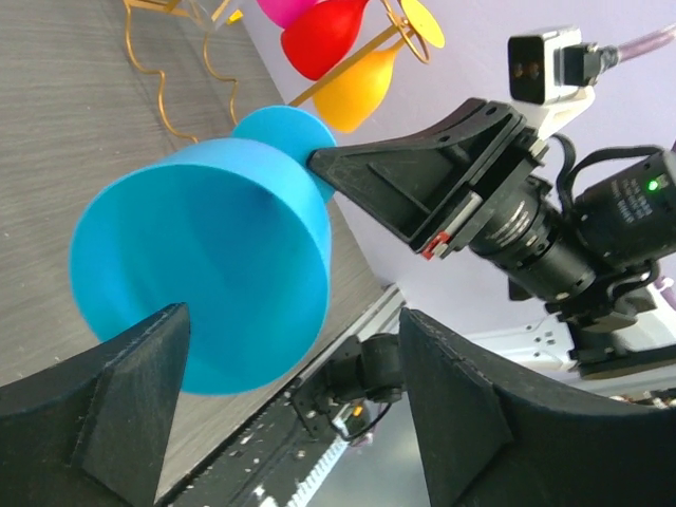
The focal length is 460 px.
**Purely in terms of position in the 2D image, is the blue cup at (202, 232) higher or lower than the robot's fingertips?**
higher

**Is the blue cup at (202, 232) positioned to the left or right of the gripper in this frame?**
left

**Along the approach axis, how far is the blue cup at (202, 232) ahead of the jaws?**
57 mm

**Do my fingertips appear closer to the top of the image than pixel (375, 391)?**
yes

